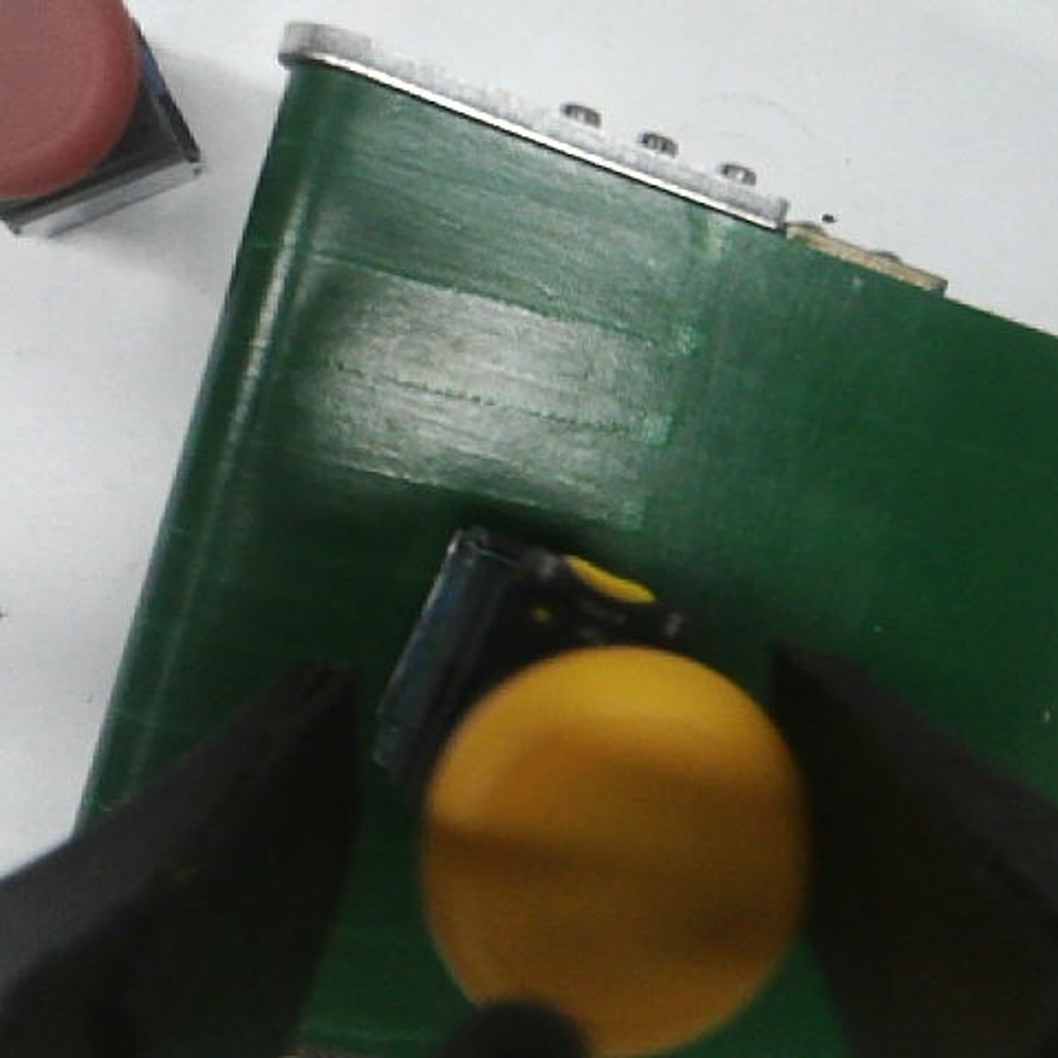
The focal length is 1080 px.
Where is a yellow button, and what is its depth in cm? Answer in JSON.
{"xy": [616, 827], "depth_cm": 11.2}
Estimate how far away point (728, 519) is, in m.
0.18
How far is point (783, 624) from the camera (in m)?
0.19
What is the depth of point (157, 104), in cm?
18.4
